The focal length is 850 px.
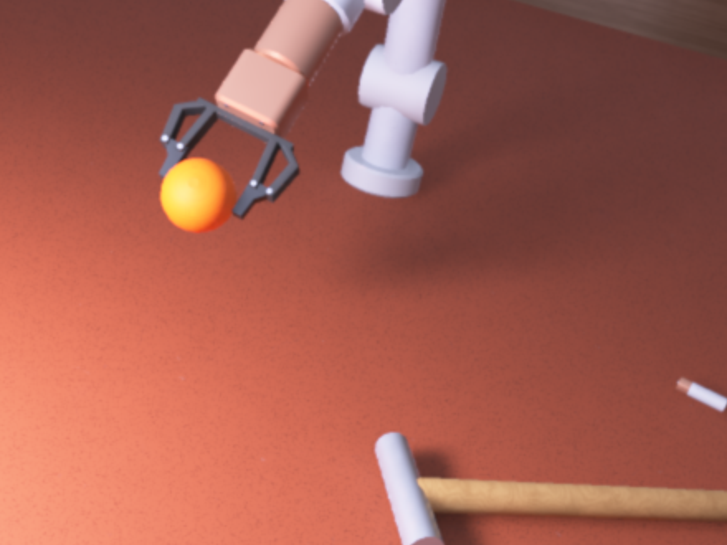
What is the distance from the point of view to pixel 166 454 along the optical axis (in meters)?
0.632

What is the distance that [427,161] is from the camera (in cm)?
138.4

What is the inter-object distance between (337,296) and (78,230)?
0.286 m

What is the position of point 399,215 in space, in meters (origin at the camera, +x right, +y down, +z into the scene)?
(0.048, -0.077, 1.148)

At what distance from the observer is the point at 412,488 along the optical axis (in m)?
0.618

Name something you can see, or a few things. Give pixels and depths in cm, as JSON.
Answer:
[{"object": "hammer", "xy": [529, 501], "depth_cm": 64.4}, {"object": "battery", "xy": [703, 393], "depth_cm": 87.0}]

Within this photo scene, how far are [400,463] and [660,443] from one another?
0.952 ft

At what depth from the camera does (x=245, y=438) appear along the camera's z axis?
66.8cm

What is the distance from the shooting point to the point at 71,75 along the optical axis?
137.4 centimetres

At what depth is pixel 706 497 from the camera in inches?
27.10

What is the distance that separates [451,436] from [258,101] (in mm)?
329

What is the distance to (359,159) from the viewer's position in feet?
3.968

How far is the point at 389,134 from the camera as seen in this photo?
3.866 feet

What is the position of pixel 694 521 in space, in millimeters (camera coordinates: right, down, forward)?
(269, 202, 692)
